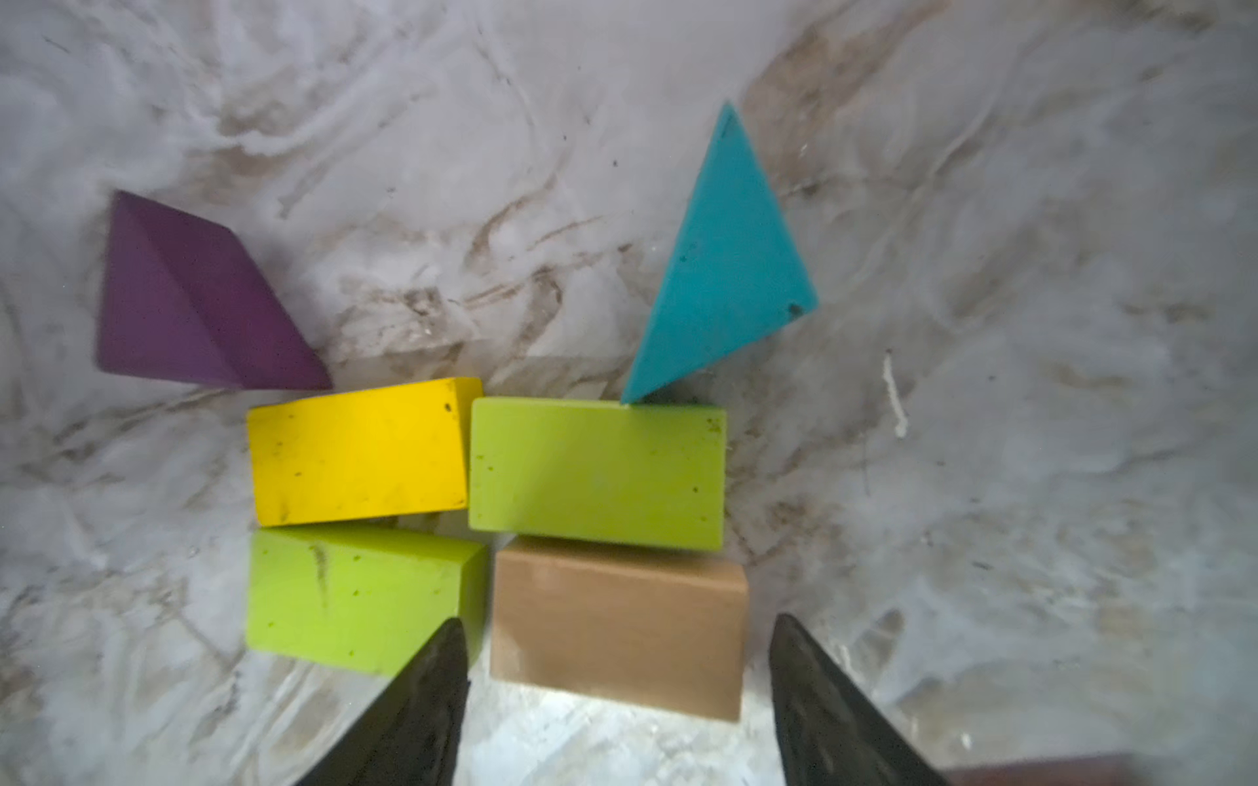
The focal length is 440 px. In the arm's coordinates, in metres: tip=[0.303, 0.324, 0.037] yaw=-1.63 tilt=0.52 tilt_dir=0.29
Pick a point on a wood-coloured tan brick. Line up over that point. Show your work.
Wood-coloured tan brick: pixel (614, 591)
Going straight down, the gripper lands at: (623, 640)
Gap right in the picture ≈ -0.003 m
Gap up in the picture ≈ 0.010 m
Picture right, in the arm's axes = (cos(yaw), sin(yaw)) = (cos(-1.63), sin(-1.63)) = (-0.059, -0.998)
Picture up, in the arm's axes = (-sin(yaw), cos(yaw)) = (0.998, -0.059)
Move = gap right · picture right + gap up · picture up = -0.003 · (-0.059, -0.998) + 0.010 · (0.998, -0.059) = (0.010, 0.002) m
Target = tip + move = (0.303, 0.324) + (0.010, 0.002) = (0.313, 0.326) m
Length of the move = √(0.010² + 0.002²) = 0.010 m
Lined up to begin with (within 0.02 m)? 0.010 < 0.02, so yes
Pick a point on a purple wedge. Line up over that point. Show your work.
Purple wedge: pixel (185, 299)
Going straight down, the gripper lands at: (623, 640)
Gap right in the picture ≈ -0.101 m
Gap up in the picture ≈ 0.069 m
Picture right, in the arm's axes = (cos(yaw), sin(yaw)) = (cos(-1.63), sin(-1.63)) = (-0.059, -0.998)
Picture up, in the arm's axes = (-sin(yaw), cos(yaw)) = (0.998, -0.059)
Move = gap right · picture right + gap up · picture up = -0.101 · (-0.059, -0.998) + 0.069 · (0.998, -0.059) = (0.075, 0.097) m
Target = tip + move = (0.303, 0.324) + (0.075, 0.097) = (0.378, 0.421) m
Length of the move = √(0.075² + 0.097²) = 0.123 m
Lined up to begin with (within 0.02 m)? 0.123 ≥ 0.02, so no
